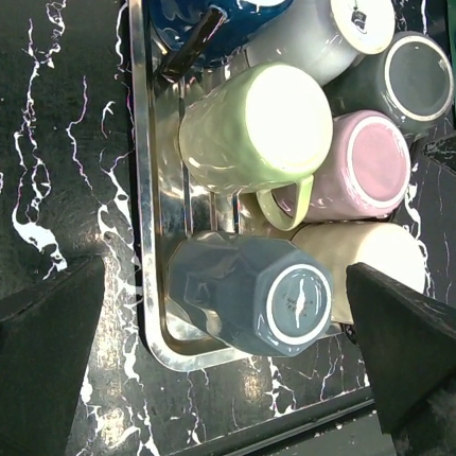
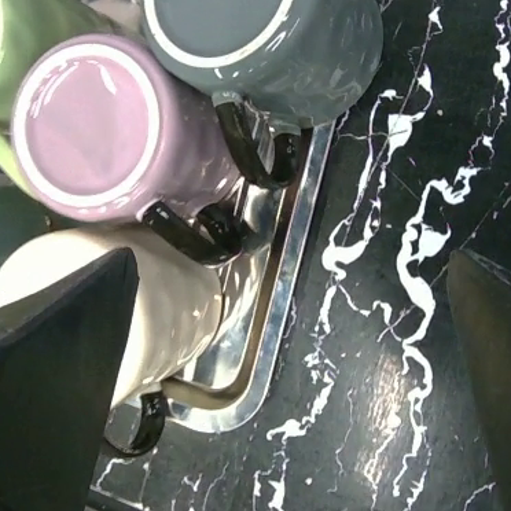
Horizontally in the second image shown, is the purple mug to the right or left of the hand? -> left
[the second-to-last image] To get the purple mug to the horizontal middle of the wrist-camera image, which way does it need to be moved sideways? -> left
